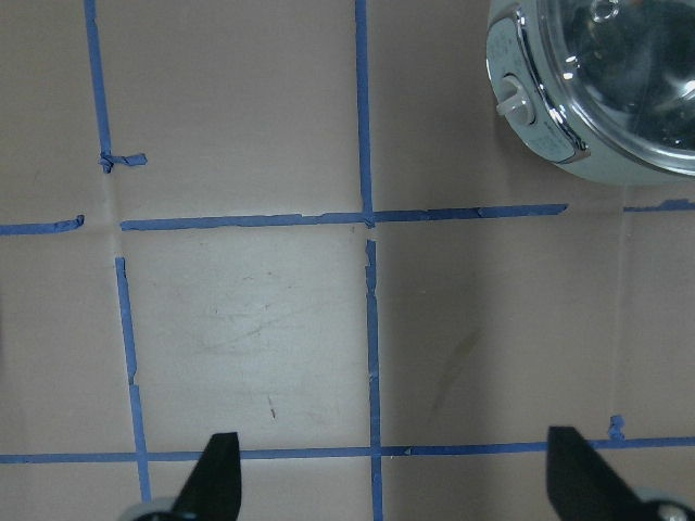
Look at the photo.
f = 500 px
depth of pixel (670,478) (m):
0.507
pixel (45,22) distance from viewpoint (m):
0.443
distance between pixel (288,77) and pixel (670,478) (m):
0.544
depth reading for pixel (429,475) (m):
0.511
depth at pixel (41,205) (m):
0.471
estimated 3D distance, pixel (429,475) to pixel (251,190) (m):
0.336
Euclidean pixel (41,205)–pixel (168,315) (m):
0.156
